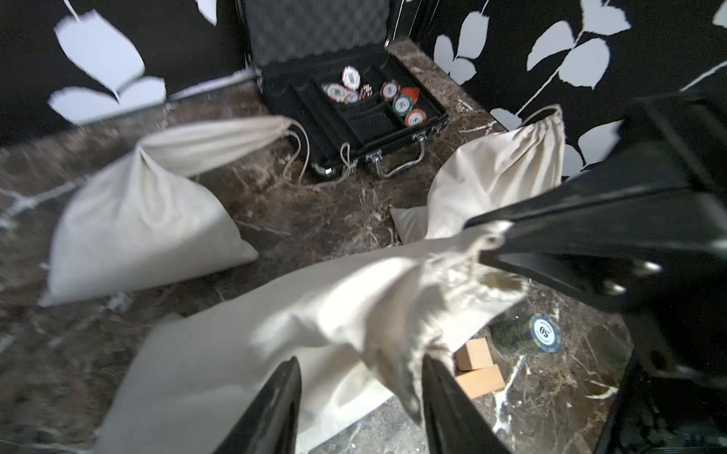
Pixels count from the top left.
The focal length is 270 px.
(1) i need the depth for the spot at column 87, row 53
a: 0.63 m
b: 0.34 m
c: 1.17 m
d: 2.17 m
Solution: b: 0.34 m
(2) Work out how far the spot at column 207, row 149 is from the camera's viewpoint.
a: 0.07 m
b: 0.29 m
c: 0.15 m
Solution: b: 0.29 m
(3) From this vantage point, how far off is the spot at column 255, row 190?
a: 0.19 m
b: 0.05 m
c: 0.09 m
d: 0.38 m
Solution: d: 0.38 m
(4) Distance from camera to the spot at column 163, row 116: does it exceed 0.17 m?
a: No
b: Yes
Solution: b: Yes
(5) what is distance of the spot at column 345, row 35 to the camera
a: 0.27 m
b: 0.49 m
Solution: b: 0.49 m
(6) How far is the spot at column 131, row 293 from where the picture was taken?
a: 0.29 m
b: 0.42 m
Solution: a: 0.29 m
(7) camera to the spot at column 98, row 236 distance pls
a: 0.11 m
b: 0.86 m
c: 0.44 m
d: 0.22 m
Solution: d: 0.22 m
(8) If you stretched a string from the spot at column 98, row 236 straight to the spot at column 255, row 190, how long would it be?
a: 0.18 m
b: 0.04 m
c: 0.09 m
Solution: a: 0.18 m
